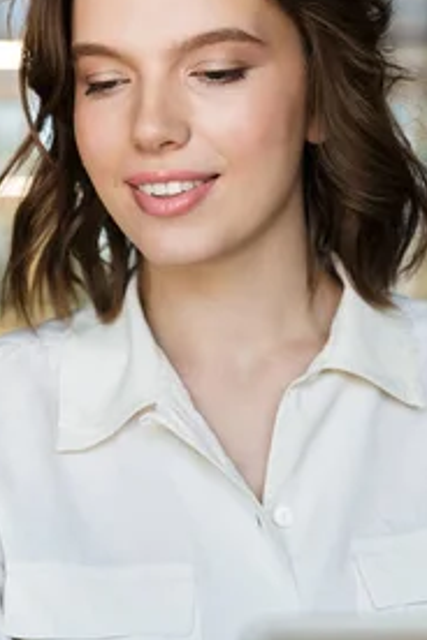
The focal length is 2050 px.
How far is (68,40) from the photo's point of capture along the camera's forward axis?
5.66 feet

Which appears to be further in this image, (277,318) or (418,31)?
(418,31)

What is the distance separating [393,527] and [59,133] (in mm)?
446

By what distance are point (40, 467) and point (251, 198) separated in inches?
10.6

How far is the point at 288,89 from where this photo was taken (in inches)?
65.7

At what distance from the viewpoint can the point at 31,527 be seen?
159cm

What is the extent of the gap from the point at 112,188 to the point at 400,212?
1.09ft

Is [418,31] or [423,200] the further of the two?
[418,31]

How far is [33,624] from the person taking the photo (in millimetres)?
1532

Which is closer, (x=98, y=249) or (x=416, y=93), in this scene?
(x=98, y=249)

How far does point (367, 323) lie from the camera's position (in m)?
1.74

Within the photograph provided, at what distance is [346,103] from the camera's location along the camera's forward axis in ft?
5.68

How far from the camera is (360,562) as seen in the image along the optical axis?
164cm

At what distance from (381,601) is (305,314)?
29 centimetres

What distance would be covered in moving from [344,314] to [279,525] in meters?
0.21

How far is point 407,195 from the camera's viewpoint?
6.03ft

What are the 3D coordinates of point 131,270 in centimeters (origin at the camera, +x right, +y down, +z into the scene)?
(-7, -4, 179)

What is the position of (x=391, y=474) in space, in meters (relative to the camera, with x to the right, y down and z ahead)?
(0.15, 0.13, 1.69)

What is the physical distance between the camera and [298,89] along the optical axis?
1.69 meters

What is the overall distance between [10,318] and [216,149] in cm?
316

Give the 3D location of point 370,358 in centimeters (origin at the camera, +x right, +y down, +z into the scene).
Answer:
(13, 3, 170)
